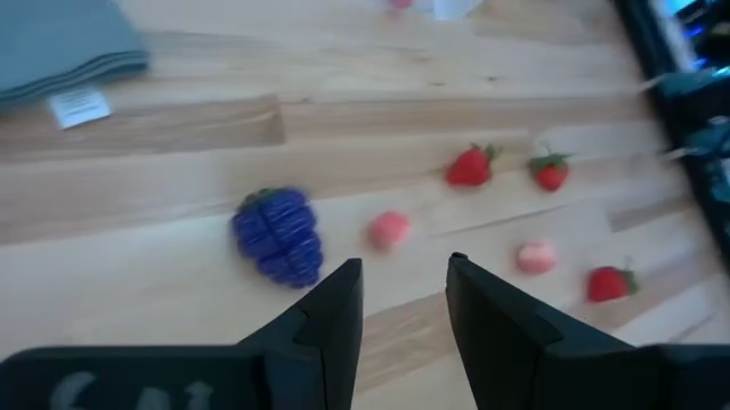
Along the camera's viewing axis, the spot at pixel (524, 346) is 6 cm out.
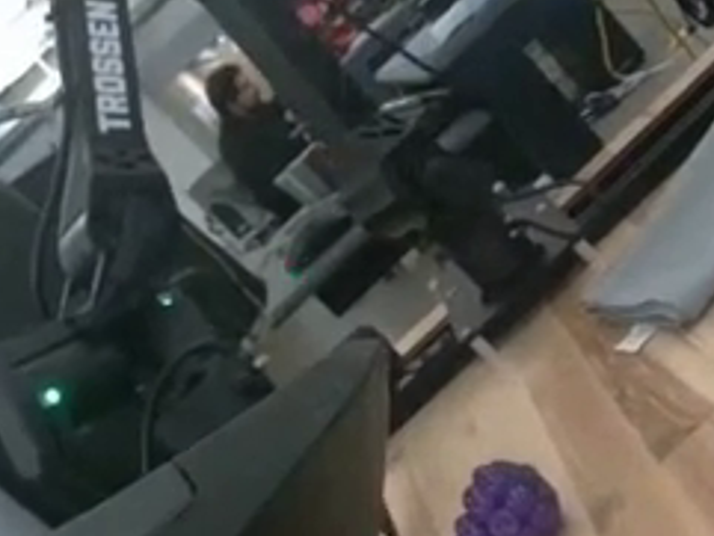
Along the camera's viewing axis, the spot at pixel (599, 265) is 69 cm out.
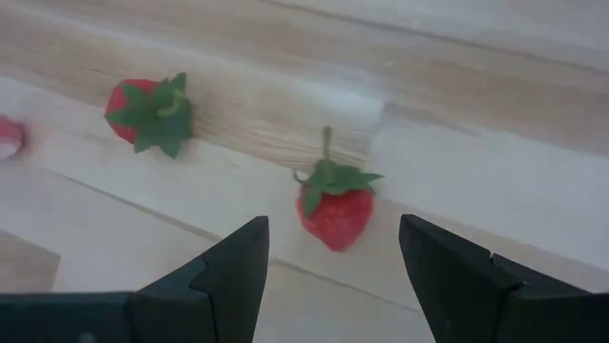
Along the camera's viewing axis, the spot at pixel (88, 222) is 17 cm out.
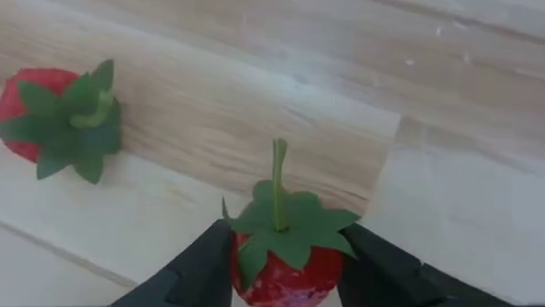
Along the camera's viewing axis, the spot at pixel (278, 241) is 9 cm out.
